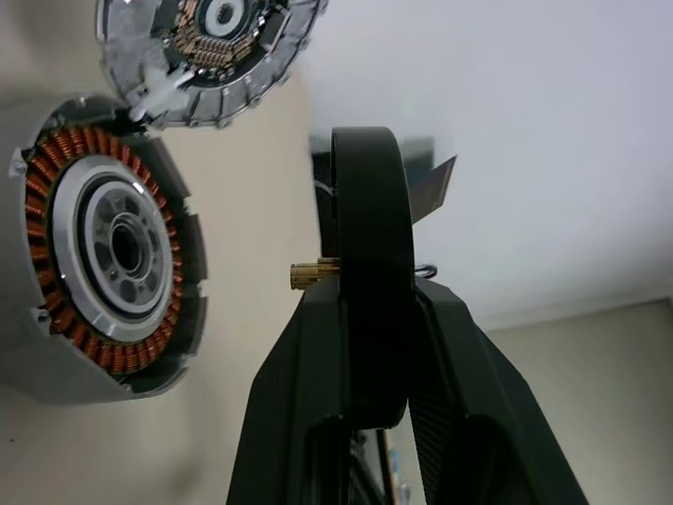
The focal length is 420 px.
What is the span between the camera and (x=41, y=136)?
0.347ft

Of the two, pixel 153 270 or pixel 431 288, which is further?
pixel 153 270

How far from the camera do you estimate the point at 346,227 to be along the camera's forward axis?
0.084 m

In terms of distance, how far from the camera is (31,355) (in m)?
0.100

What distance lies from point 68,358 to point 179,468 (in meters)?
0.095

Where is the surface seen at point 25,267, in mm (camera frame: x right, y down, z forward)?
(-69, 2, 91)

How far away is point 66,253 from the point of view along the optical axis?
109 millimetres

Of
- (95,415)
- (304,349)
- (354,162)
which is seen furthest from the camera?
(95,415)

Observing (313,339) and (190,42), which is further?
(190,42)

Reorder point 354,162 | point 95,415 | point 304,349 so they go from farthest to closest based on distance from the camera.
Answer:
point 95,415 → point 354,162 → point 304,349

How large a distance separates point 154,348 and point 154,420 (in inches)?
1.57

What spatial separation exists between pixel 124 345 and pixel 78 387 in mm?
18

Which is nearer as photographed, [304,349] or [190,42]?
[304,349]

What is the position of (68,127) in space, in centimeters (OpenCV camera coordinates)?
(-7.6, -3.8, 11.6)

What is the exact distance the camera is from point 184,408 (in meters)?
0.185

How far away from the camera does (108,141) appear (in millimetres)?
134

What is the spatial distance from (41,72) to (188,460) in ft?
0.526

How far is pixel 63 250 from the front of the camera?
0.354 feet

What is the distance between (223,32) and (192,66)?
0.67 inches

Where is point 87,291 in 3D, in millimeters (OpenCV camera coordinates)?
(-69, 9, 114)

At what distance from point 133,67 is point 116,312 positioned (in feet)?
0.253

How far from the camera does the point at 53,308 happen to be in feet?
0.333

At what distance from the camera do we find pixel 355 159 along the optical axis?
0.092m
